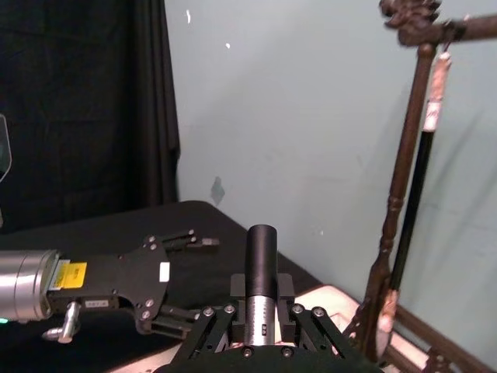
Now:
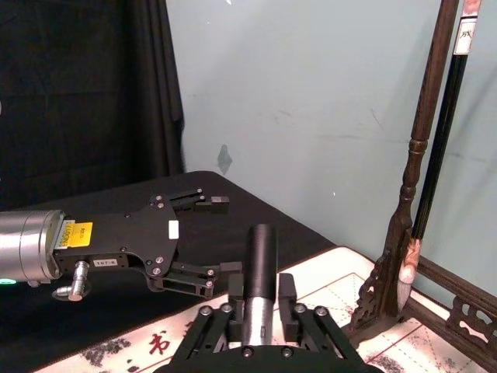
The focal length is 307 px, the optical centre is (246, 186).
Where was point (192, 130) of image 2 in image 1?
[188, 160]
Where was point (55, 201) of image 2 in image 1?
[47, 227]
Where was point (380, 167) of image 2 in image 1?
[365, 211]
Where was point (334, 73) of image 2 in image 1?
[323, 120]
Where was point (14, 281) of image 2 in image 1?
[6, 320]
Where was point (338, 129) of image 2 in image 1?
[326, 172]
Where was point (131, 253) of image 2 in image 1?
[122, 296]
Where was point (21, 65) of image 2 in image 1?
[25, 94]
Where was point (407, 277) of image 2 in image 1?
[385, 326]
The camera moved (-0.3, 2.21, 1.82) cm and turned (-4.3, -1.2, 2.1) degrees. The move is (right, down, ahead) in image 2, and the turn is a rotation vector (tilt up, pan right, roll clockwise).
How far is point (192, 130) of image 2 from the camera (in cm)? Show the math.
In image 1: (188, 160)
Lens distortion: small
Corrected for the turn = (188, 160) rotated by (4.3, 1.2, -2.1) degrees = (193, 139)
Parallax in y = 139 - 130 = 9 px, too small to triangulate
Estimated depth ≈ 85.6 cm
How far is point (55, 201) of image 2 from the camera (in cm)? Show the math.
In image 1: (47, 227)
Lens distortion: small
Corrected for the turn = (47, 227) rotated by (4.3, 1.2, -2.1) degrees = (59, 210)
Parallax in y = 210 - 201 = 9 px, too small to triangulate
Estimated depth ≈ 63.5 cm
